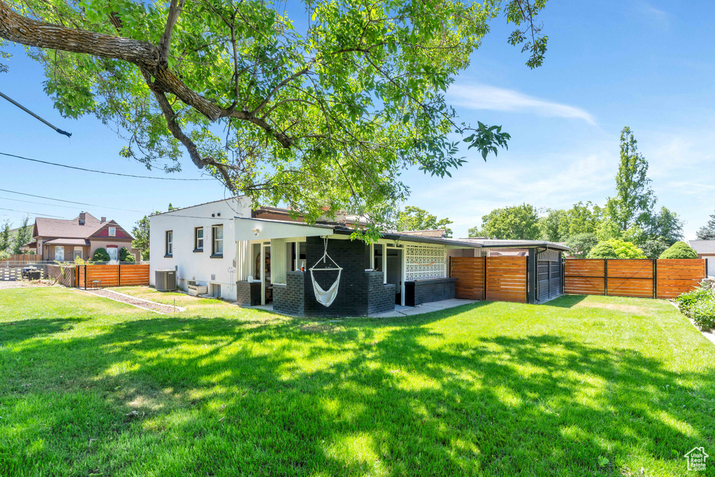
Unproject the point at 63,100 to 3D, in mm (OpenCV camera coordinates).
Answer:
(-6215, -2911, 6562)

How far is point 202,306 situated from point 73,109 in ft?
22.0

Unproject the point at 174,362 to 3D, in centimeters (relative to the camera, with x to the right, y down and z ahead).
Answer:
(-258, 174, 437)

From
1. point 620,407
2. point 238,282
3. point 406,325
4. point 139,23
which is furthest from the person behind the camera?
point 238,282

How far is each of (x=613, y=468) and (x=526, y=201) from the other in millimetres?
47913

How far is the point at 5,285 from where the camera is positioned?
1694 centimetres

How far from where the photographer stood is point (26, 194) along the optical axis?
18781 millimetres

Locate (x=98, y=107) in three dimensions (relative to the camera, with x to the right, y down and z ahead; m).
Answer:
(-6.33, -3.21, 7.59)

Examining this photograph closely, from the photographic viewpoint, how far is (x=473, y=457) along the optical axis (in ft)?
7.77

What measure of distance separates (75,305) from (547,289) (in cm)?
1796

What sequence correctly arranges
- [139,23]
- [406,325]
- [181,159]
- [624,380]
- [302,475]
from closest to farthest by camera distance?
[302,475], [624,380], [139,23], [406,325], [181,159]

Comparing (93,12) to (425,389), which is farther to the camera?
(93,12)

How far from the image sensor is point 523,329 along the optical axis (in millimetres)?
7105

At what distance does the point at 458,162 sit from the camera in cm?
531

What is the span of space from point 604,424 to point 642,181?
29255 mm

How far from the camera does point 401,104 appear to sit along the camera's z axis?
6027 millimetres

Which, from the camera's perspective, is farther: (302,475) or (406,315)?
(406,315)

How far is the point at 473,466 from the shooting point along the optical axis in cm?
225

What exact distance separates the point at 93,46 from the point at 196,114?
4263 millimetres

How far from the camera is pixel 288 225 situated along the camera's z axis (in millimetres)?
8867

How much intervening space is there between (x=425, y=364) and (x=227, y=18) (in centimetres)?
677

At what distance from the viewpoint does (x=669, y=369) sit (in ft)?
14.2

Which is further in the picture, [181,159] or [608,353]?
[181,159]
